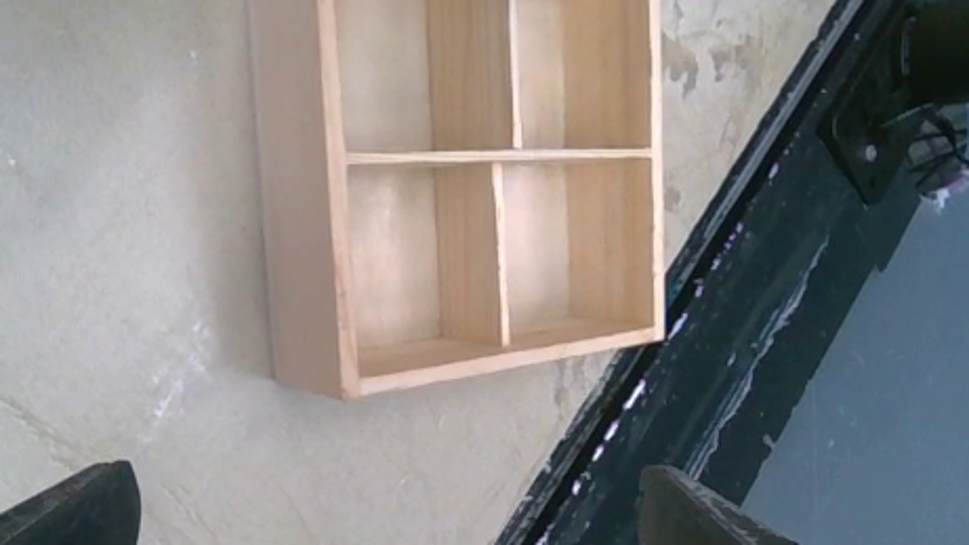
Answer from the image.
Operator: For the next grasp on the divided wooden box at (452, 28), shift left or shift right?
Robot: right
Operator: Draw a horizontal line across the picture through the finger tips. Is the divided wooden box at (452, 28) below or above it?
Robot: above
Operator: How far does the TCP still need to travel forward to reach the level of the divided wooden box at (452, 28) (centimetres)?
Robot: 24.7
